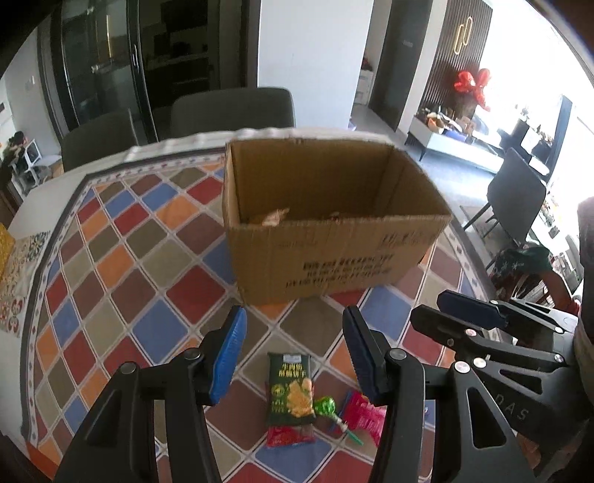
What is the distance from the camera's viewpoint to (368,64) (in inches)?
94.09

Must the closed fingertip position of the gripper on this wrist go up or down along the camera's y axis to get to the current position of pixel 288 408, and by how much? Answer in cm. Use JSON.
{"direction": "down", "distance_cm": 12.6}

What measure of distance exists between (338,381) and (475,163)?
3093mm

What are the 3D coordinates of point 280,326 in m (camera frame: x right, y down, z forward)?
(-0.017, 0.092, 0.273)

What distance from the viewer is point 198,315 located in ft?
0.888

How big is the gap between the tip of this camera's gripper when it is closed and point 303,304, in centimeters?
16.6

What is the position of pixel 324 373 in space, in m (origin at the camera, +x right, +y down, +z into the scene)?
(0.036, 0.144, 0.243)

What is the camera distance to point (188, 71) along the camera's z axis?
6.678ft

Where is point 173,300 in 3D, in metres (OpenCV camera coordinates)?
(-0.165, 0.065, 0.278)

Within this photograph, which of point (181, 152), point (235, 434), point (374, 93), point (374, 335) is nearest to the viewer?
point (374, 335)

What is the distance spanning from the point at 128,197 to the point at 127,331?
29.8cm

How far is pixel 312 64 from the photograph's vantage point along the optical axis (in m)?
0.943

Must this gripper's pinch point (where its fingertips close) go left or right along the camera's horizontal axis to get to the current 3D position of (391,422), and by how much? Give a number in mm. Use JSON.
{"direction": "right", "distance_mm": 27}

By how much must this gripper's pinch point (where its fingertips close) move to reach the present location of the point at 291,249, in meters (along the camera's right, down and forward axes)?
(-0.002, -0.037, 0.057)

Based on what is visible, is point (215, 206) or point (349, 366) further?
point (215, 206)

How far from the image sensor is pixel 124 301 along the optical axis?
264 mm

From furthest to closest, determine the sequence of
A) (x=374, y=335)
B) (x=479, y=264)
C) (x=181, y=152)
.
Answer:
(x=181, y=152)
(x=479, y=264)
(x=374, y=335)

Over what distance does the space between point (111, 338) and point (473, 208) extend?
2510 millimetres

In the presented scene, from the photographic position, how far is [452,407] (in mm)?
47

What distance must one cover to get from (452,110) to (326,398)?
9.410 ft

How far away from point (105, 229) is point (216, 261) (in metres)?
0.267

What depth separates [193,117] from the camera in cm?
52.4

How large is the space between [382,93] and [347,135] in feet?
9.731

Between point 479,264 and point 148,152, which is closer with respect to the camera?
point 479,264

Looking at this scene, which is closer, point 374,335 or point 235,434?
point 374,335

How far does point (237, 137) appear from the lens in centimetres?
53.5

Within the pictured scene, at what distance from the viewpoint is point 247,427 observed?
0.649 feet
